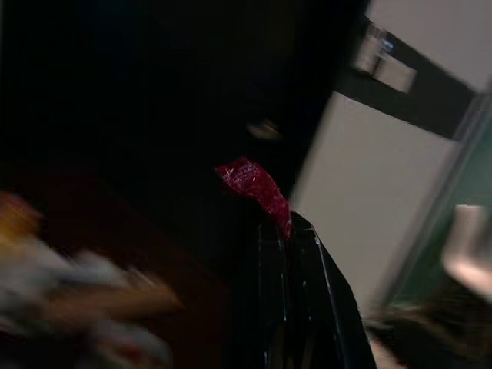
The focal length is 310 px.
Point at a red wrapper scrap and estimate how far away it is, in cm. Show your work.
Location: (257, 189)
Opposite edges: (230, 163), (291, 218)
Apparent size = √((291 − 230)² + (218 − 163)²) = 82 px
True size ≈ 2.6 cm
Distance = focal length × true size / apparent size = 310 × 2.6 / 82 = 9.8 cm
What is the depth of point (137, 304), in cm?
35.0
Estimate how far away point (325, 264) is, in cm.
7.9
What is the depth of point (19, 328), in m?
0.28
